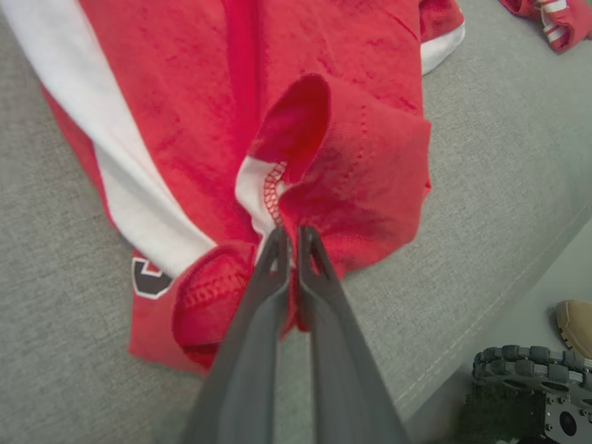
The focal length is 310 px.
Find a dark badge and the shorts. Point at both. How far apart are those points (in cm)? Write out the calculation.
Dark badge: pixel (150, 279), depth ≈ 10.1 cm
Shorts: pixel (183, 95), depth ≈ 11.3 cm
Difference in the image plane ≈ 6.6 cm
Depth difference = 11.3 - 10.1 = 1.2 cm
Total distance = √(difference in the image plane² + depth difference²) = √(6.6² + 1.2²) = 6.7 cm
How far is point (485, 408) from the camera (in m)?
0.385
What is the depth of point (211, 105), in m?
0.117
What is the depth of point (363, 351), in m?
0.064
